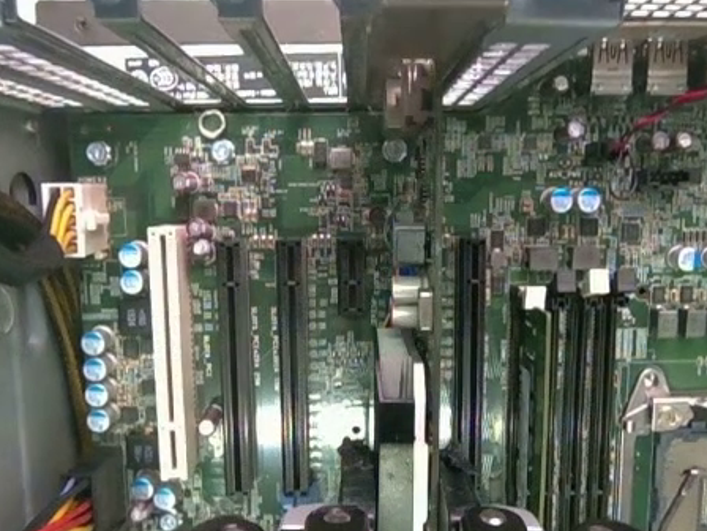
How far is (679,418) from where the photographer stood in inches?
8.56

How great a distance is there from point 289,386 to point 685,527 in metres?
0.157

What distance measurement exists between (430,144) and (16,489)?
0.557ft

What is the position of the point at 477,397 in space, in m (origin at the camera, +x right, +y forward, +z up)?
(0.044, 0.218, -0.047)

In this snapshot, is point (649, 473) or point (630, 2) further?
point (649, 473)

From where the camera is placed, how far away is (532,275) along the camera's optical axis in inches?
8.52

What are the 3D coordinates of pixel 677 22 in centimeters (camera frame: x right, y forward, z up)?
(9.1, 17.1, 6.8)

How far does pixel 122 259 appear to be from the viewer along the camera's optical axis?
211mm

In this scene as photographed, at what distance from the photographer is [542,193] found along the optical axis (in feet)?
0.702

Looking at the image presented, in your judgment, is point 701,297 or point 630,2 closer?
point 630,2

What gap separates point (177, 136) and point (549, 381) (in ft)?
0.509

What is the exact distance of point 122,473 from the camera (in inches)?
8.65

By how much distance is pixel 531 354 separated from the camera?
8.58 inches

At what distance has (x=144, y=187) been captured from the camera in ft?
0.703

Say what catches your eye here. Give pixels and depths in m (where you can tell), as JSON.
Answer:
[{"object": "gpu", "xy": [403, 511]}, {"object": "green motherboard", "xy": [693, 188], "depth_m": 0.213}]

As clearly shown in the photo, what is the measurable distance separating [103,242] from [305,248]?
6.7 cm

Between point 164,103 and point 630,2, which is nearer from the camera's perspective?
point 630,2

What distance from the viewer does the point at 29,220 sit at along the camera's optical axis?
0.181 meters
